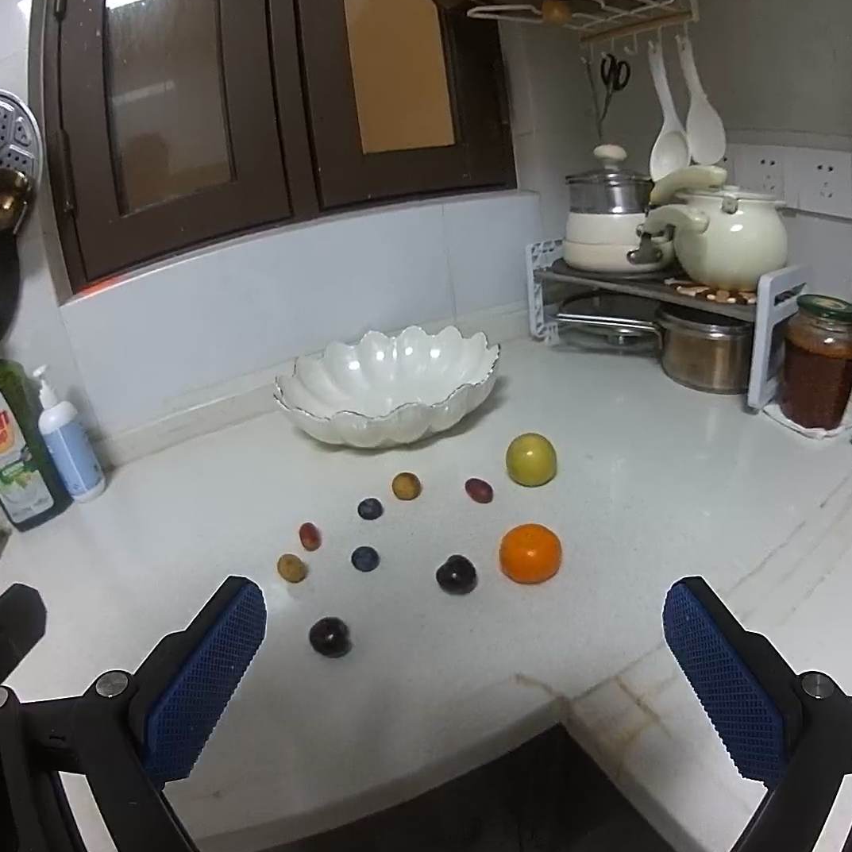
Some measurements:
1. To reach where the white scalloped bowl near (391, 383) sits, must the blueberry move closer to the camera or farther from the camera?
farther
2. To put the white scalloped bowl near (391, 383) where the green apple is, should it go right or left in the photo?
right
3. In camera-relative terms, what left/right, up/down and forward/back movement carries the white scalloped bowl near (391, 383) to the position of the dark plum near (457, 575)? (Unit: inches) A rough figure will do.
4 inches to the right, 7 inches down and 14 inches back
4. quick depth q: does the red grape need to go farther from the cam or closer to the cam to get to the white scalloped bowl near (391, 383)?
farther
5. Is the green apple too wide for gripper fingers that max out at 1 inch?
yes
